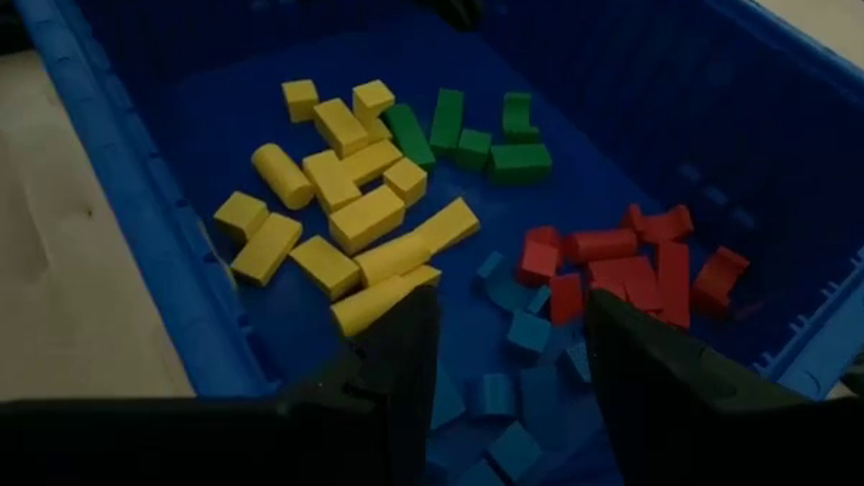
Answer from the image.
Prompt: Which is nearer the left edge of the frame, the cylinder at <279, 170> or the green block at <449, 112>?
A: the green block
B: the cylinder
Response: B

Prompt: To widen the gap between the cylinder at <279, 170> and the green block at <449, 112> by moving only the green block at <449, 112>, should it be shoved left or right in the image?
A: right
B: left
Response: A

